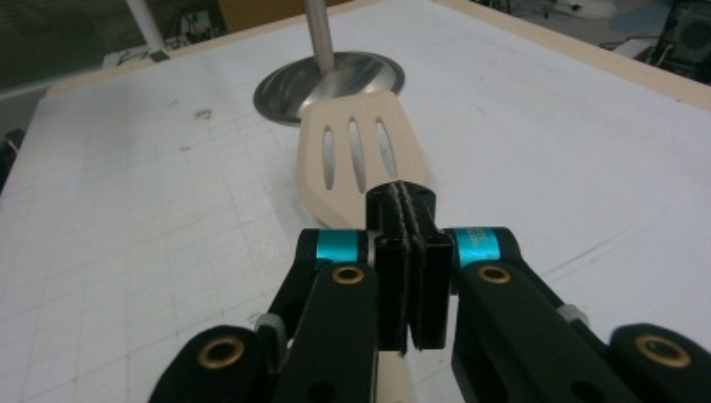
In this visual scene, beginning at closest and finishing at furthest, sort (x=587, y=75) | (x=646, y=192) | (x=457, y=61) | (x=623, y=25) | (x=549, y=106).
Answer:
(x=646, y=192) → (x=549, y=106) → (x=587, y=75) → (x=457, y=61) → (x=623, y=25)

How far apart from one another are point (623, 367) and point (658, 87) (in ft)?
1.063

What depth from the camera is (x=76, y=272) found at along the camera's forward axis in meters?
0.228

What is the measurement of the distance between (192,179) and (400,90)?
0.190 meters

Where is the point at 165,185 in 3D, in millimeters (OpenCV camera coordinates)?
(-142, -12, 281)

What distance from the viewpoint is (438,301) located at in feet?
0.250

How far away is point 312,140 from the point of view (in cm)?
23.4

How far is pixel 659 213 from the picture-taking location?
197mm

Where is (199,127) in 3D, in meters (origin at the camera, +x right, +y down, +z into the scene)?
(-0.141, -0.068, 0.341)

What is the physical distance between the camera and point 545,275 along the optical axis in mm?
181

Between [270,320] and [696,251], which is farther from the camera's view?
[696,251]

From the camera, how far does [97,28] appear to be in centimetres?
214.9

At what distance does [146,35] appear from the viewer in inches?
75.52

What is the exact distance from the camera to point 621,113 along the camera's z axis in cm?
26.7

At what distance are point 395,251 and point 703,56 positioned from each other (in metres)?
1.606

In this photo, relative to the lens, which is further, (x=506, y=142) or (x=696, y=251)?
(x=506, y=142)

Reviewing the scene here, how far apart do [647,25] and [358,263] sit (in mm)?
2476

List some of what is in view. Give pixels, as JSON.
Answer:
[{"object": "spatula", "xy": [358, 154]}]
